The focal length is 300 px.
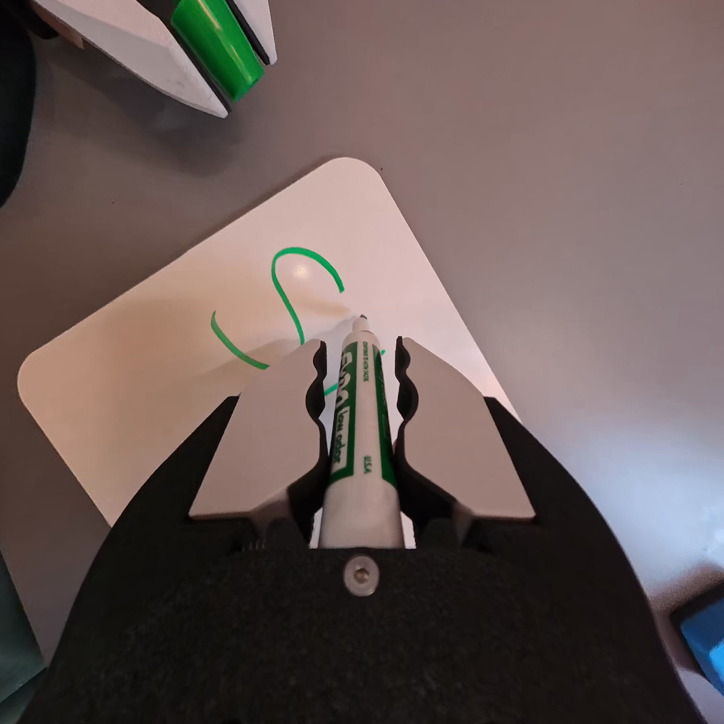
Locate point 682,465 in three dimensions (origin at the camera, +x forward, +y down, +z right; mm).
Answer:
(174, 60, 184)

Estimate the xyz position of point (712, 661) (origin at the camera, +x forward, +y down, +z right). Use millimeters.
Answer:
(160, 158, 185)

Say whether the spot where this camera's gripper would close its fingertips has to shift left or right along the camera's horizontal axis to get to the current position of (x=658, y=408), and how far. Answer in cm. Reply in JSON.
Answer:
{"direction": "right", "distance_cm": 16.8}

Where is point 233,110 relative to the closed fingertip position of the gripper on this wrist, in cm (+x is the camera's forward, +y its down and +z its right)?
(1.6, -12.4, -6.7)

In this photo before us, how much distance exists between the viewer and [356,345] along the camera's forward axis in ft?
0.394

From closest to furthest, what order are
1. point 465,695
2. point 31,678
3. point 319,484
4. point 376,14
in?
1. point 465,695
2. point 319,484
3. point 376,14
4. point 31,678

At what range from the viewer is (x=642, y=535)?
17.7 centimetres

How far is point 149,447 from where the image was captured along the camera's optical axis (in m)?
0.172

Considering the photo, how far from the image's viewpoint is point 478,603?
46 mm

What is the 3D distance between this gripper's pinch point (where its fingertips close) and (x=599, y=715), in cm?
12.2

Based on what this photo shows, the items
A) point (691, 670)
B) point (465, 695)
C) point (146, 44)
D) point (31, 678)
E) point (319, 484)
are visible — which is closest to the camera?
point (465, 695)

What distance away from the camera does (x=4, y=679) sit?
18.9cm

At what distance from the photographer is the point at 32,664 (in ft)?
0.644

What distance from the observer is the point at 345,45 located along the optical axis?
158mm

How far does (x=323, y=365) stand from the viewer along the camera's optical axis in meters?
0.121

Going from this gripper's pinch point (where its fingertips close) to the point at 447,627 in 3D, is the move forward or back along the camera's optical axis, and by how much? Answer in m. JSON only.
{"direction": "back", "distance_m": 0.100}

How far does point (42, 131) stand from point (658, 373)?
14.12 inches

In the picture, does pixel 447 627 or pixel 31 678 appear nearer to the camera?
pixel 447 627

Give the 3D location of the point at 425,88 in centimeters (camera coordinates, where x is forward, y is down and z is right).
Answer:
(15.9, -14.3, 3.4)

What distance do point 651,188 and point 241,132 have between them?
221 millimetres

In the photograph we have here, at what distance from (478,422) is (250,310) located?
132 millimetres

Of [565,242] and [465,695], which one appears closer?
[465,695]

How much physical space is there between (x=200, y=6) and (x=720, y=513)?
0.332 metres

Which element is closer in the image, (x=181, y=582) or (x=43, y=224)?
(x=181, y=582)

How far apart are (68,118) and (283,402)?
0.668 ft

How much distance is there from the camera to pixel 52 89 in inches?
6.24

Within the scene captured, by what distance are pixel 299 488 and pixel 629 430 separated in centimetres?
19.7
